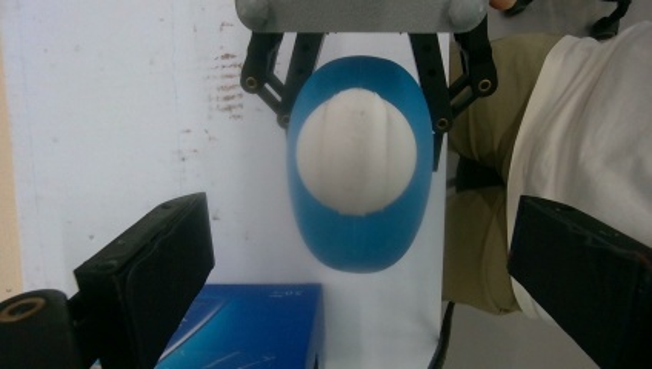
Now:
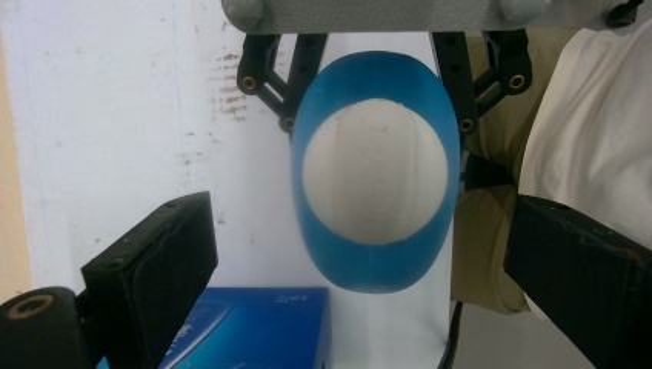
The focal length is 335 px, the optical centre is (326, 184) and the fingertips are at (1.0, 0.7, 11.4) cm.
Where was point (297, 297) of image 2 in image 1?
[291, 292]
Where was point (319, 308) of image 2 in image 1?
[312, 302]
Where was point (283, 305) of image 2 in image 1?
[277, 299]
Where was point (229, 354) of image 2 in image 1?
[223, 344]
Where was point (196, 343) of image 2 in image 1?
[189, 334]
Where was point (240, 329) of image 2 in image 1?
[234, 322]
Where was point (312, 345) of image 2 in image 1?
[306, 335]
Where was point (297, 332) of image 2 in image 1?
[291, 324]
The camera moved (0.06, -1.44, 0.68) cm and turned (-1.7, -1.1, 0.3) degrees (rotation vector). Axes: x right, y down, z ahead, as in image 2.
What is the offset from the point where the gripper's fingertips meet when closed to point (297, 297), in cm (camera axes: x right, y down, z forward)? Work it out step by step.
In image 1: (291, 292)
Lens distortion: small
With the camera's turn undone = (291, 292) rotated by (1.7, 1.1, -0.3) degrees = (298, 281)
Shift in y = 281 - 297 = -16 px
Pixels from centre = 281 - 184 = 97 px
Depth = (focal length * move down - pixels from centre * move ahead) / shift = (335 * (-1.44) - 97 * 0.68) / (-16) = (-482.4 - 65.96) / (-16) = -548.36 / (-16) = 34.3 cm
Right of the camera = (x - centre x) * depth / focal length = (297 - 326) * 34.3 / 335 = -3.0 cm
Down from the camera = (y - centre y) * depth / focal length = (297 - 184) * 34.3 / 335 = 11.6 cm
From the fingertips = (right, down, depth) - fingertips = (-3.0, 11.6, 34.3) - (1.0, 0.7, 11.4) = (-4.0, 10.9, 22.9) cm
Between the fingers? no
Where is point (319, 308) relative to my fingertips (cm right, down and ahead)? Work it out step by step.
In image 1: (312, 302)
Lens distortion: small
With the camera's turn undone = (312, 302) rotated by (1.7, 1.1, -0.3) degrees = (319, 291)
Shift in y = 291 - 308 = -17 px
Pixels from centre = 291 - 184 = 107 px
Depth = (focal length * move down - pixels from centre * move ahead) / shift = (335 * (-1.44) - 107 * 0.68) / (-17) = (-482.4 - 72.76) / (-17) = -555.16 / (-17) = 32.7 cm
Right of the camera = (x - centre x) * depth / focal length = (319 - 326) * 32.7 / 335 = -0.7 cm
Down from the camera = (y - centre y) * depth / focal length = (308 - 184) * 32.7 / 335 = 12.1 cm
From the fingertips = (right, down, depth) - fingertips = (-0.7, 12.1, 32.7) - (1.0, 0.7, 11.4) = (-1.7, 11.4, 21.3) cm
Between the fingers? no
